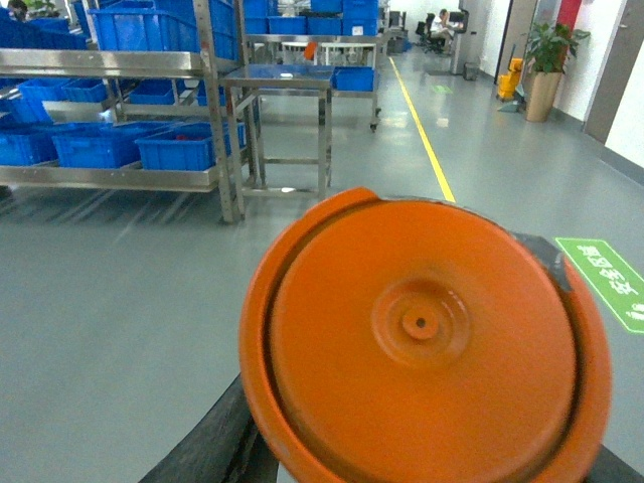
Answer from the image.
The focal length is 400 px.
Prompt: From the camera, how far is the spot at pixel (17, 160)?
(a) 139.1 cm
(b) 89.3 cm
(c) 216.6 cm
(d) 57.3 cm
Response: (c)

